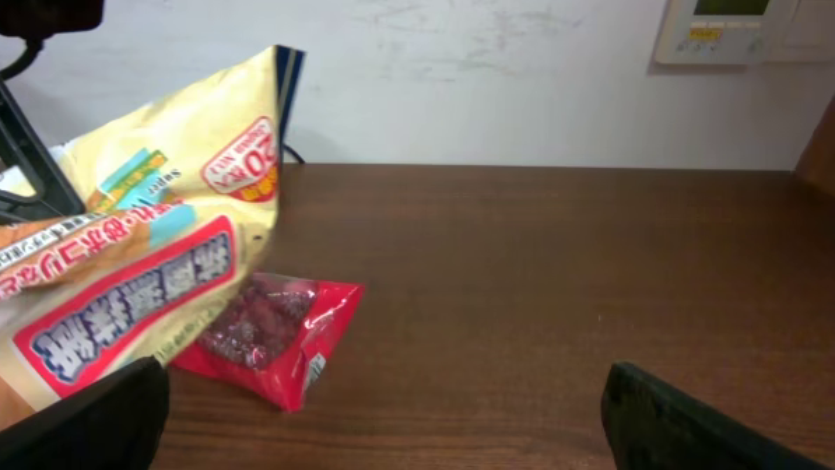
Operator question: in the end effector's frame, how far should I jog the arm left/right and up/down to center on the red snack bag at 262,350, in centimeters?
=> Shift 7.6 cm left and 12.1 cm down.
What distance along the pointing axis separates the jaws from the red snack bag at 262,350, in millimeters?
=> 149 mm from the fingertips.
